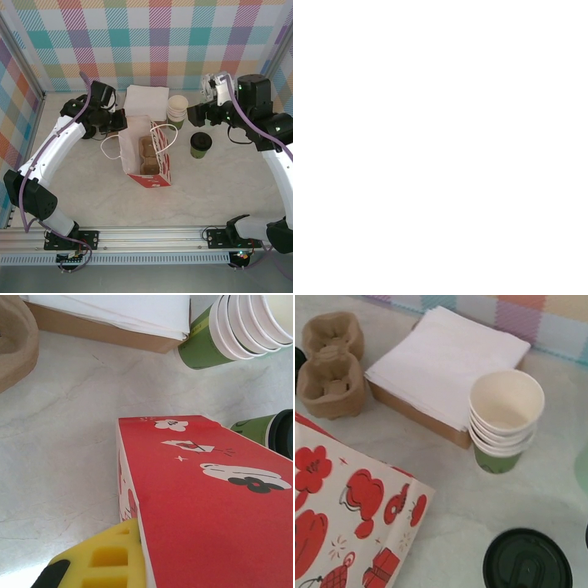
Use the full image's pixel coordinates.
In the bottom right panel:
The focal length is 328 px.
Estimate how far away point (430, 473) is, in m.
0.525
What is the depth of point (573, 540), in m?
0.448
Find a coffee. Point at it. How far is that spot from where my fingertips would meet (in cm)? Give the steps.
Where the fingertips would meet: at (426, 524), depth ~ 9.3 cm
Coffee: at (527, 564), depth ~ 33.4 cm
Ahead = object depth - fingertip depth = 33.4 - 9.3 = 24.1 cm
Right of the fingertips ~ 10.8 cm
Down from the fingertips ~ 13.3 cm
Total distance = sqrt(ahead**2 + right**2 + down**2) = sqrt(24.1**2 + 10.8**2 + 13.3**2) = 29.6 cm
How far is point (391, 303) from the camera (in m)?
0.790
